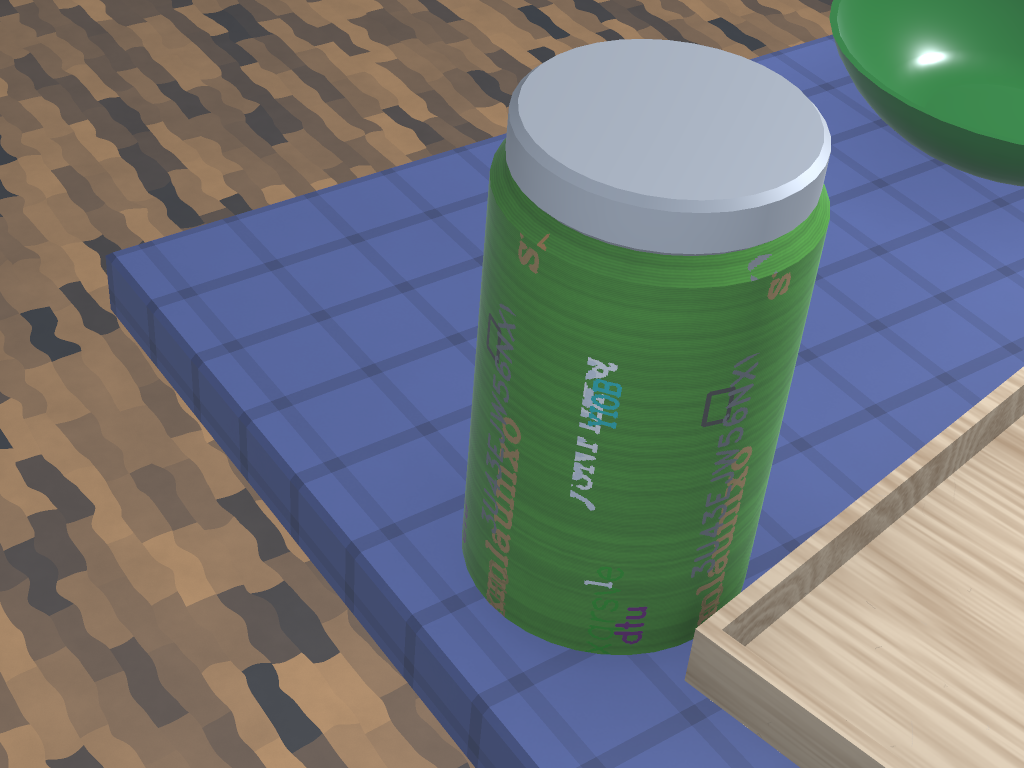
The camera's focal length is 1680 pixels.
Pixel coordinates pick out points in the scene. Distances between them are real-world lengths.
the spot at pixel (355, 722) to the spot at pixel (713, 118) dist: 100.4 centimetres
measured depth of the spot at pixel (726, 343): 38.9 centimetres
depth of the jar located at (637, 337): 38.4 centimetres
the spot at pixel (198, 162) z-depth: 192.1 centimetres
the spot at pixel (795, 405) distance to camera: 55.0 centimetres
